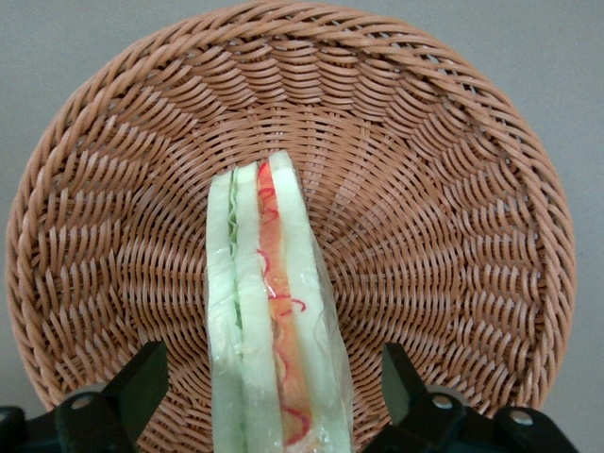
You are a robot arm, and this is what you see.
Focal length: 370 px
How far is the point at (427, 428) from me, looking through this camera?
Looks like 9.2 centimetres.
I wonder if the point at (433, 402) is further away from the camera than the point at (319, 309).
No
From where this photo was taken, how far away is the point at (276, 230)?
Maybe 16.1 centimetres.
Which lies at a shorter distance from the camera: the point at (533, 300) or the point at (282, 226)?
The point at (282, 226) is closer to the camera.
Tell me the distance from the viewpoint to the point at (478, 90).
Approximately 16.8 centimetres.
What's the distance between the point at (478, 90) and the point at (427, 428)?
Best guess: 14.6 centimetres.
